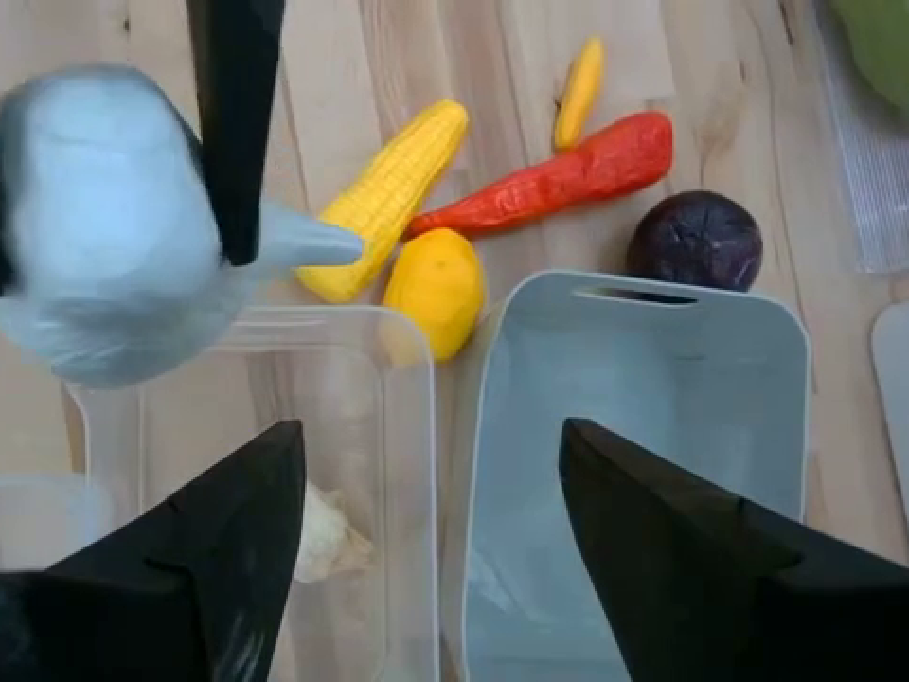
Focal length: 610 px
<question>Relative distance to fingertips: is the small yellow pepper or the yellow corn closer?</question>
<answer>That's the yellow corn.</answer>
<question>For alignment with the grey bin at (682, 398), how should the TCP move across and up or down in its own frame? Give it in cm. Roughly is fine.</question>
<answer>Move the gripper 16 centimeters right and 9 centimeters down.</answer>
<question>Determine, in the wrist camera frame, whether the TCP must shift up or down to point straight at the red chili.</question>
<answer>I'd say up.</answer>
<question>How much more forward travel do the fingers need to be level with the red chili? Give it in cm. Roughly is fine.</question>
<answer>Still 22 centimeters.</answer>
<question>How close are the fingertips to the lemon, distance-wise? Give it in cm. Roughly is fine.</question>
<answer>Looks like 18 centimeters.</answer>
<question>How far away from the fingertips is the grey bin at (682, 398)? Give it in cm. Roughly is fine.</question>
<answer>Roughly 27 centimeters.</answer>
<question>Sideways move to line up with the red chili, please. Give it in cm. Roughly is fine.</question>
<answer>It comes to 7 centimeters right.</answer>
